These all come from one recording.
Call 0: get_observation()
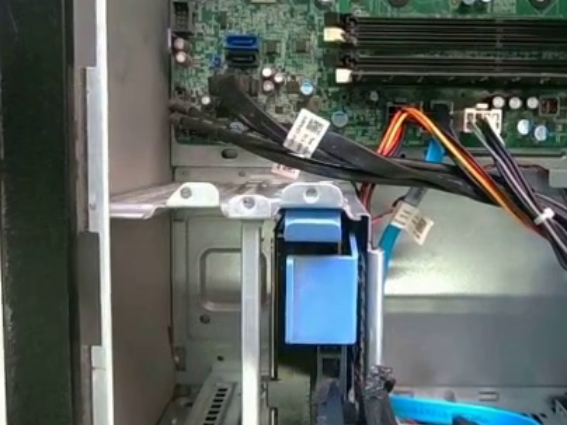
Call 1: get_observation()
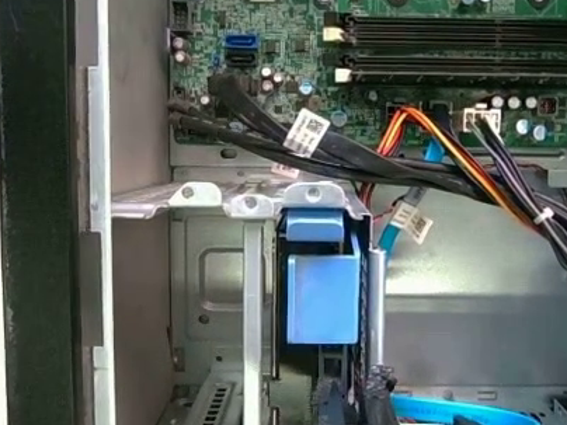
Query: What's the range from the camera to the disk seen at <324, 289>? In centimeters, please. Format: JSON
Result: {"answer_cm": 16.4}
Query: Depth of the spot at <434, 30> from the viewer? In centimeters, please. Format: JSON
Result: {"answer_cm": 28.0}
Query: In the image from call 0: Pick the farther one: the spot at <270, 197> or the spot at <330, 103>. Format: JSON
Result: {"answer": "spot at <330, 103>"}
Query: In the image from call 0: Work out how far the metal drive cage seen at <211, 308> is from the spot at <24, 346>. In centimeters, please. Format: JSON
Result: {"answer_cm": 17.6}
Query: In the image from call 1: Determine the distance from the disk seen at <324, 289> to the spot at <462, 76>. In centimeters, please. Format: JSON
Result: {"answer_cm": 16.1}
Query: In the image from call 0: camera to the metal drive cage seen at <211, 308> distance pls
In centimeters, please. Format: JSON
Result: {"answer_cm": 32.5}
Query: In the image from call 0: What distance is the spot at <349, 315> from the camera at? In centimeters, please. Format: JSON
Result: {"answer_cm": 16.4}
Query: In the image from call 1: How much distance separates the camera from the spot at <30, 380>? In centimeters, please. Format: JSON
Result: {"answer_cm": 15.2}
